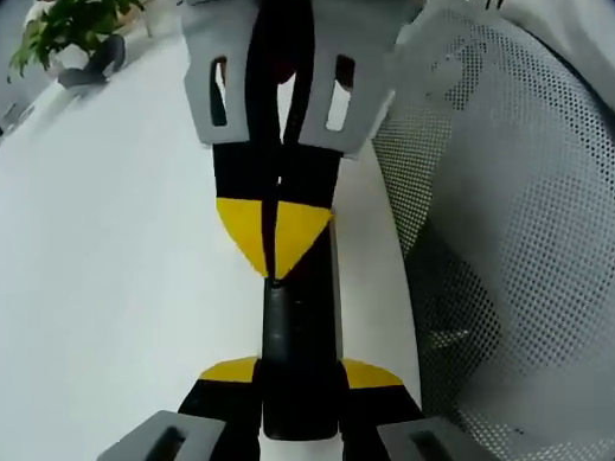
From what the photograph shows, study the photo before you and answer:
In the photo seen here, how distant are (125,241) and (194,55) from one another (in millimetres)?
154

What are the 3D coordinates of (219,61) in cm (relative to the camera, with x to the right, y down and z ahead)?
(-3.4, -6.7, 7.8)

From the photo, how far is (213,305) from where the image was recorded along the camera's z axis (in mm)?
144

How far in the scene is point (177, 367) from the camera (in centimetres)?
12.2

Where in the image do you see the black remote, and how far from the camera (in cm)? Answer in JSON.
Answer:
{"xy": [293, 339], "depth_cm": 12.0}

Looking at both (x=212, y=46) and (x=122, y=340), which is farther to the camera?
(x=122, y=340)

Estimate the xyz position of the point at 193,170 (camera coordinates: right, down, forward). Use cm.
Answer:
(-9.7, -5.2, 19.5)

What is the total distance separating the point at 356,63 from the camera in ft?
0.239

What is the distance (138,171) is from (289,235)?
184mm

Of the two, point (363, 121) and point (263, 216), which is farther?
point (263, 216)

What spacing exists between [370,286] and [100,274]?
204mm

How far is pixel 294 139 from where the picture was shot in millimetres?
93

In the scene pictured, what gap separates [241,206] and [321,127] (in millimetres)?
49

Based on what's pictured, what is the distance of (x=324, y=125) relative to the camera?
0.088m

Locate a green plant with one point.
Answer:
(77, 13)

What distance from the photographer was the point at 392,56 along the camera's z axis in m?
0.069

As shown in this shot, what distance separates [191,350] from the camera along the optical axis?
0.129 m

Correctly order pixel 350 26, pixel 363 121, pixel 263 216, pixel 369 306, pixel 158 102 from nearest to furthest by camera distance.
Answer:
pixel 350 26 → pixel 363 121 → pixel 263 216 → pixel 369 306 → pixel 158 102

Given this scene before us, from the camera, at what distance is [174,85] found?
272 millimetres

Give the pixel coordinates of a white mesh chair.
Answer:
[527,226]

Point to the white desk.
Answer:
(89, 286)
